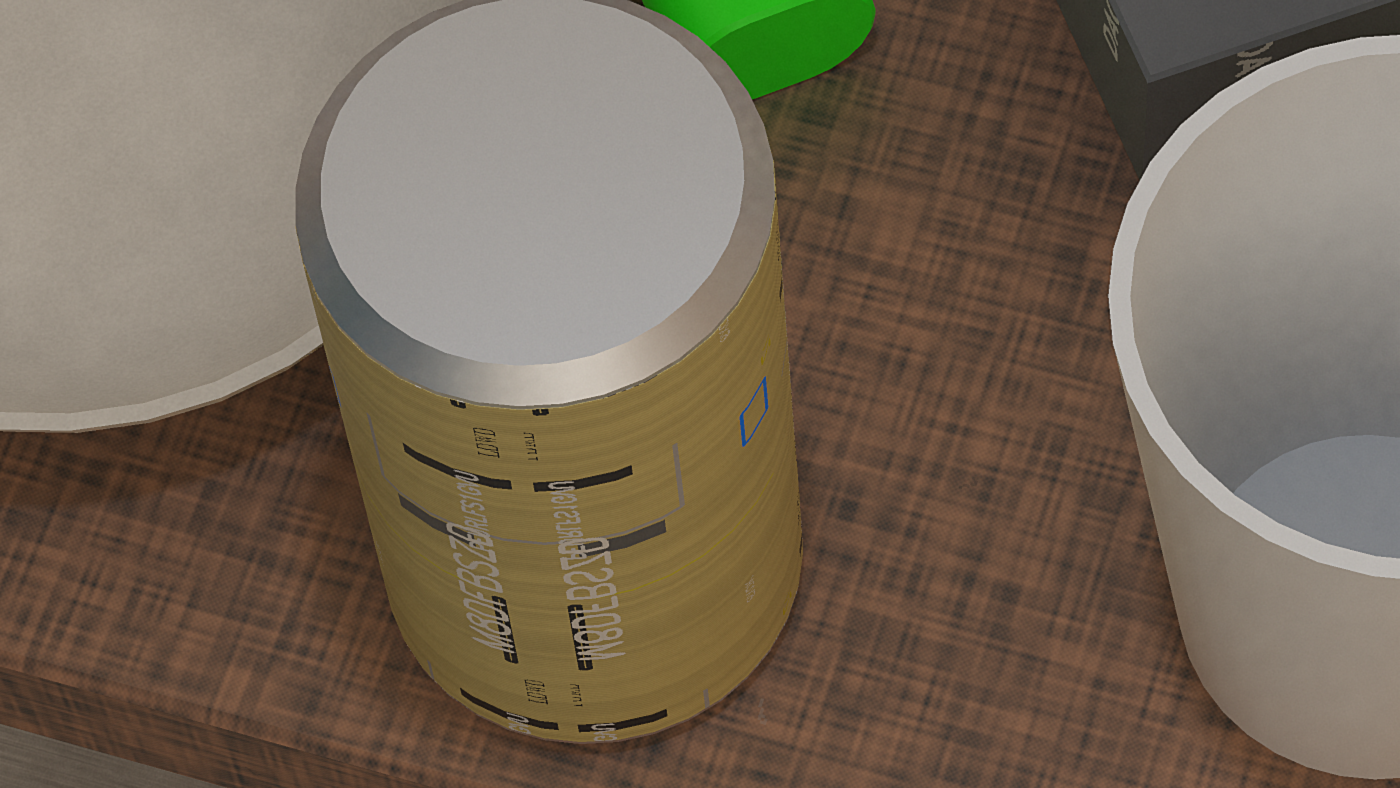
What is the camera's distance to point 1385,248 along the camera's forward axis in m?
0.734

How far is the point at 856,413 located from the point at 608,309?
134 millimetres

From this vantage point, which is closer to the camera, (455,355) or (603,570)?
(455,355)

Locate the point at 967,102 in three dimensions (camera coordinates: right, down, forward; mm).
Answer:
(44, -48, 811)

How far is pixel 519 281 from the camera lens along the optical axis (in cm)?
66.0

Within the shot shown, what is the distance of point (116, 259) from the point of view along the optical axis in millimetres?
801

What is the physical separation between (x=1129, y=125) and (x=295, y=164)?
5.40 inches

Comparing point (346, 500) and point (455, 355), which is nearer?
point (455, 355)

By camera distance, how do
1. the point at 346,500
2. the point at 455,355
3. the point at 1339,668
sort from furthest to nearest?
the point at 346,500, the point at 1339,668, the point at 455,355

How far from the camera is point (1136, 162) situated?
0.799m

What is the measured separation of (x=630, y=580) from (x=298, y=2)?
0.157 metres

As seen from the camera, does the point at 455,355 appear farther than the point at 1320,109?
No

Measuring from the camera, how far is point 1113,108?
0.803m

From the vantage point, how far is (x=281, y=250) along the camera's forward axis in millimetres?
799

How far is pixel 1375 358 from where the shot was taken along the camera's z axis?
0.757 metres

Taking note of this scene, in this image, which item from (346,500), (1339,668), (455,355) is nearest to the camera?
(455,355)

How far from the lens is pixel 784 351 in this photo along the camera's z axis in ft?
2.310

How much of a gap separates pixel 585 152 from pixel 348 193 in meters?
0.033

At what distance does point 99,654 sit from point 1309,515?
0.192m

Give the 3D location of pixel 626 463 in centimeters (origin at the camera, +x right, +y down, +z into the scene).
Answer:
(-1.0, 1.0, 67.6)

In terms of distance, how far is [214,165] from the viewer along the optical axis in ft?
2.651

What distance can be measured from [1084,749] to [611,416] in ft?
0.424

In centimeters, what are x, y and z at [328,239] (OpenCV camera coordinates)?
(-5.0, -2.1, 66.5)
